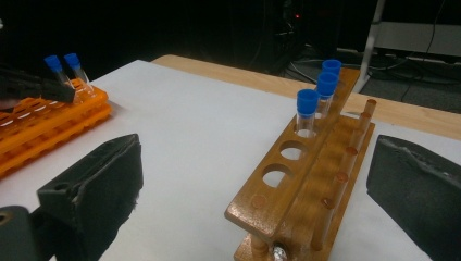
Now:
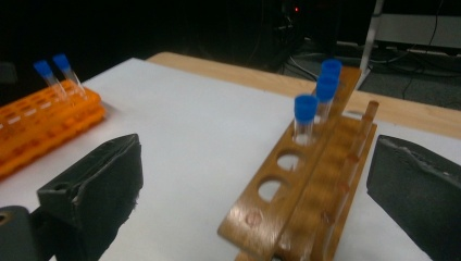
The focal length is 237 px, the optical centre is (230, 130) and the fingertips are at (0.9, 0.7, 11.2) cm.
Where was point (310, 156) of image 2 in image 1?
[311, 147]
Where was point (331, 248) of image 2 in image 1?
[330, 236]
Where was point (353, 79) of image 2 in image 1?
[353, 79]
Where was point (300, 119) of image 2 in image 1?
[302, 113]
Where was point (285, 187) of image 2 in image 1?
[287, 176]
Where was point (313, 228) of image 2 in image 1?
[314, 218]
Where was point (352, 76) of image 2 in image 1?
[352, 76]
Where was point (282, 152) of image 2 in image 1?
[285, 144]
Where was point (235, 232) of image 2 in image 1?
[241, 214]
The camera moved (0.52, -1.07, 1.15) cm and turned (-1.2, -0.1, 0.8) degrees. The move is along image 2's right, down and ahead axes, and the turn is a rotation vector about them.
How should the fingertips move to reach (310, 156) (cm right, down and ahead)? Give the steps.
In image 1: (311, 147)
Lens distortion: small
Without the rotation = (311, 147) rotated by (1.2, 0.1, -0.8) degrees = (312, 141)
Parallax in y = 141 - 156 = -15 px
Pixels from centre = 141 - 130 = 11 px
Depth = (focal length × move down - pixels from centre × move ahead) / parallax = (237 × (-1.07) - 11 × 1.15) / (-15) = (-253.59 - 12.65) / (-15) = -266.24 / (-15) = 17.7 cm
Right of the camera = (x - centre x) × depth / focal length = (310 - 230) × 17.7 / 237 = 6.0 cm
Down from the camera = (y - centre y) × depth / focal length = (156 - 130) × 17.7 / 237 = 1.9 cm
From the fingertips = (right, down, depth) - fingertips = (6.0, 1.9, 17.7) - (0.9, 0.7, 11.2) = (5.1, 1.2, 6.5) cm
Would closing now pinch that exact spot? no
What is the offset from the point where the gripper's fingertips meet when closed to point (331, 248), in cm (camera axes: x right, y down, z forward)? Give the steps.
In image 1: (330, 236)
Lens distortion: small
Without the rotation = (330, 236) rotated by (1.2, 0.1, -0.8) degrees = (331, 229)
Parallax in y = 229 - 248 = -19 px
Pixels from centre = 229 - 130 = 99 px
Depth = (focal length × move down - pixels from centre × move ahead) / parallax = (237 × (-1.07) - 99 × 1.15) / (-19) = (-253.59 - 113.85) / (-19) = -367.44 / (-19) = 19.3 cm
Right of the camera = (x - centre x) × depth / focal length = (331 - 230) × 19.3 / 237 = 8.2 cm
Down from the camera = (y - centre y) × depth / focal length = (248 - 130) × 19.3 / 237 = 9.6 cm
From the fingertips = (right, down, depth) - fingertips = (8.2, 9.6, 19.3) - (0.9, 0.7, 11.2) = (7.3, 8.9, 8.1) cm
Would closing now pinch that exact spot? no
